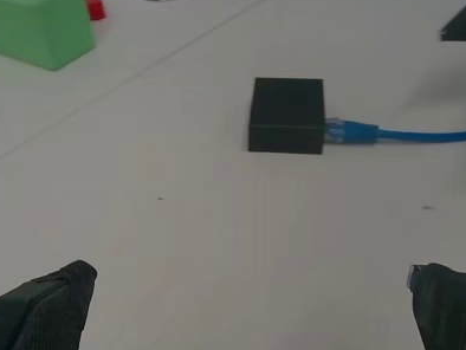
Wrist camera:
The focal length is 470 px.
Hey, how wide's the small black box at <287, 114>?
4.1 centimetres
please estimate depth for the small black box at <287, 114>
26.3 centimetres
